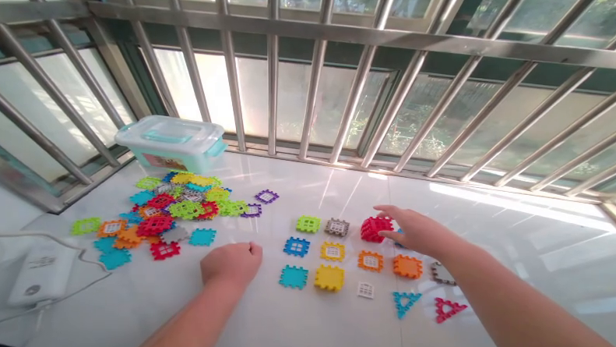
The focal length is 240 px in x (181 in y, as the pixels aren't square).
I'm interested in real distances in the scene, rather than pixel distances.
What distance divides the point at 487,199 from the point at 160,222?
0.935 m

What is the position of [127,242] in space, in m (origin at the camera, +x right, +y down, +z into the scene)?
(-0.378, 0.192, 0.468)

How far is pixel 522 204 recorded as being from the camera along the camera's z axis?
0.779 meters

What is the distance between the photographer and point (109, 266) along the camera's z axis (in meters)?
0.429

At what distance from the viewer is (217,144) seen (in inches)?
25.95

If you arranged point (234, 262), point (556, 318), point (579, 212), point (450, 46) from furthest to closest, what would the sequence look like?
1. point (579, 212)
2. point (450, 46)
3. point (234, 262)
4. point (556, 318)

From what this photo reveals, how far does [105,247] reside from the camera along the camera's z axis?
0.461 m

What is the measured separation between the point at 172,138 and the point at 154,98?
0.260 meters

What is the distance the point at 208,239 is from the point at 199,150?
11.70 inches

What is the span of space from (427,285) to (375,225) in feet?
0.595

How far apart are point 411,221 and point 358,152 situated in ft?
1.416

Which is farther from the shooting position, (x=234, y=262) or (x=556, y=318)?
(x=234, y=262)

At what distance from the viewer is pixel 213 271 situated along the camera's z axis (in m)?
0.399

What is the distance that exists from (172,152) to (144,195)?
161mm

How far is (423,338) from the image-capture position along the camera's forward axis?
39.0 cm

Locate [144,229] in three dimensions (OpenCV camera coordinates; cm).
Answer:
(-35.2, 15.8, 48.6)

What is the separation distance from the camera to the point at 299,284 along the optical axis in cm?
43.9

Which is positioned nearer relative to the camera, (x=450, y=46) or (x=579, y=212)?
(x=450, y=46)

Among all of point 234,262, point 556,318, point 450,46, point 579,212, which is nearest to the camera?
point 556,318

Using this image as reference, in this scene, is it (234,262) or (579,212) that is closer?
(234,262)

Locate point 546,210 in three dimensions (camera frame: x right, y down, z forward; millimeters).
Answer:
(729, 154, 768)

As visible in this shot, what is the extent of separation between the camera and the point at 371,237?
0.539m

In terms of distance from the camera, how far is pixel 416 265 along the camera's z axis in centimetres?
48.8
